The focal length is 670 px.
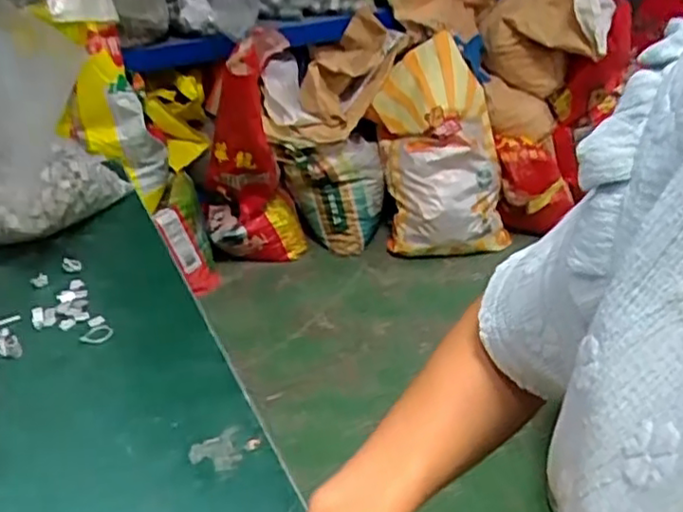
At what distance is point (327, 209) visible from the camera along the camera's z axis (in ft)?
6.237

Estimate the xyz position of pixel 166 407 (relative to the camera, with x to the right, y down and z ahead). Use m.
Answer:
(-0.127, 0.110, 0.484)

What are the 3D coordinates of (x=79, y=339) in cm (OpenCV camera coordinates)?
(-21.2, 6.8, 53.9)

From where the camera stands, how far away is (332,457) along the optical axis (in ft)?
4.227

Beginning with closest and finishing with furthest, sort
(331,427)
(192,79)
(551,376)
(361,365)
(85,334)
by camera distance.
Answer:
(551,376) < (85,334) < (331,427) < (361,365) < (192,79)

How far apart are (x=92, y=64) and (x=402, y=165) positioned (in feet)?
2.837

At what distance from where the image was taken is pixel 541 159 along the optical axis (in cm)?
186.0

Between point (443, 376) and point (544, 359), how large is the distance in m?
0.070

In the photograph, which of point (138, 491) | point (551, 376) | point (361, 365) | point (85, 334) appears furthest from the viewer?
point (361, 365)

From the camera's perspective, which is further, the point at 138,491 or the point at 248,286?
the point at 248,286

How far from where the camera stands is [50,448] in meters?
0.450

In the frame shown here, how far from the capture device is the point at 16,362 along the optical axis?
524mm

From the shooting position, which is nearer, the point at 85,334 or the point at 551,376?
the point at 551,376

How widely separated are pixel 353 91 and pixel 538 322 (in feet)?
5.183

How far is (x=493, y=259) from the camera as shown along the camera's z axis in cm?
190.7

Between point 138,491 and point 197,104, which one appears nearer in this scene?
point 138,491

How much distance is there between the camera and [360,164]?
1.946 meters

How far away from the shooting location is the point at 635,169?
0.271 meters

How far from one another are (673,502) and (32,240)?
58.4 centimetres

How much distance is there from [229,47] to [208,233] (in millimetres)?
509

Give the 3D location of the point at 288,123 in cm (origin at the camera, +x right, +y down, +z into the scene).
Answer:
(-14.9, -37.5, 189.1)

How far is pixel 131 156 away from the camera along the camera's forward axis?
153.6cm

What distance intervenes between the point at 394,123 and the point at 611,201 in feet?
5.109
